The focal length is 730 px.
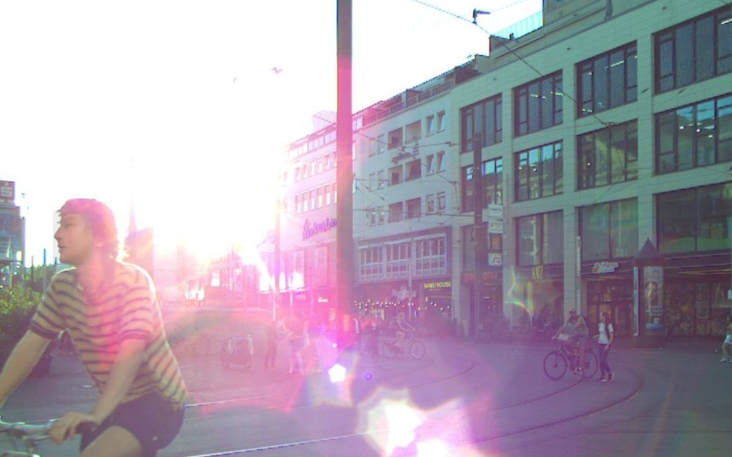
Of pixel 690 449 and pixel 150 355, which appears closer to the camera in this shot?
pixel 150 355

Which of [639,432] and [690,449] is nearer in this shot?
[690,449]

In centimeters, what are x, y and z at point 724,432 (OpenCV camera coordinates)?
(429, 237, 899)

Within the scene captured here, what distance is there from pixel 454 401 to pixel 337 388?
2754mm

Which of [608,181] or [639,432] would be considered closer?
[639,432]

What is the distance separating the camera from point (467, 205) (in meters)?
48.0

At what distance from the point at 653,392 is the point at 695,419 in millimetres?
2882

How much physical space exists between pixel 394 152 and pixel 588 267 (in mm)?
21463

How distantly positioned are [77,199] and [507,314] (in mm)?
50547

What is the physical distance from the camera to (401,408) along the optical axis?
36.4ft

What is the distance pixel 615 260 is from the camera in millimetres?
44434

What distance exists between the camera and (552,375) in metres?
16.8

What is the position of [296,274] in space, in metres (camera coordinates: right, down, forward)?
(-7.66, 4.79, 79.26)

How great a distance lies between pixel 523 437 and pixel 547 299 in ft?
157

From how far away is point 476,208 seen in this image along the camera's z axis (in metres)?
54.9

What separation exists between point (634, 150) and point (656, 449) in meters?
38.5

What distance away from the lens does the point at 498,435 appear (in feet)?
28.4

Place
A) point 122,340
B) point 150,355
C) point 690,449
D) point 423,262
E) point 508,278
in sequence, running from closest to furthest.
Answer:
point 122,340
point 150,355
point 690,449
point 508,278
point 423,262

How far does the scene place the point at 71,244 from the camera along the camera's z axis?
8.92ft

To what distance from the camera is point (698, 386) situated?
14.1 m

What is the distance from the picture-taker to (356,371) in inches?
706

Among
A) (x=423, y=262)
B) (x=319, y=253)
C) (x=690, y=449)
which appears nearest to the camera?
(x=690, y=449)

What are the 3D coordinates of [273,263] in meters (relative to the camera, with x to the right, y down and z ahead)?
(-9.36, 3.42, 73.41)
